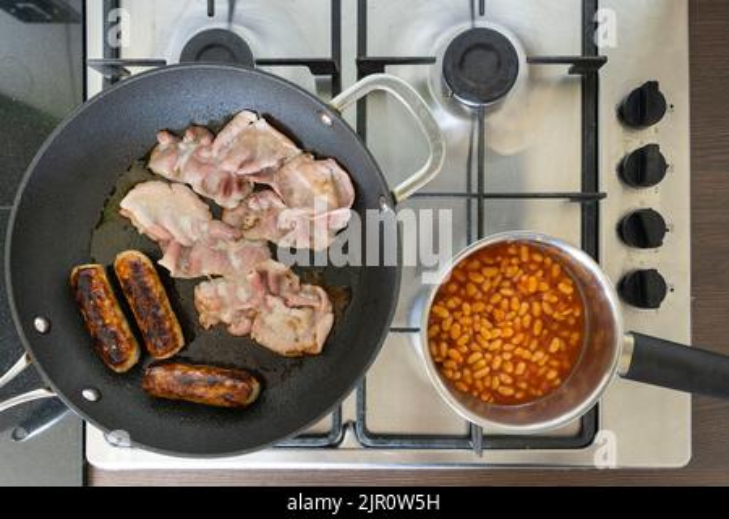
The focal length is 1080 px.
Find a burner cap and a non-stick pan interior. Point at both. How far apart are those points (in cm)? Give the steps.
Burner cap: pixel (480, 67), depth ≈ 93.6 cm
Non-stick pan interior: pixel (78, 214), depth ≈ 101.5 cm
Difference in the image plane ≈ 39.0 cm
Depth difference = 101.5 − 93.6 = 7.9 cm
Total distance = √(difference in the image plane² + depth difference²) = √(39.0² + 7.9²) = 39.8 cm
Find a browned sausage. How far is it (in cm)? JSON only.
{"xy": [201, 385], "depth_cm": 97.1}
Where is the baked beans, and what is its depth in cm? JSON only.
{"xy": [507, 325], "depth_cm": 94.6}
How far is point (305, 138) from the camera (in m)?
0.996
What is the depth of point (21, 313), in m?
0.976
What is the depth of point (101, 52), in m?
0.997
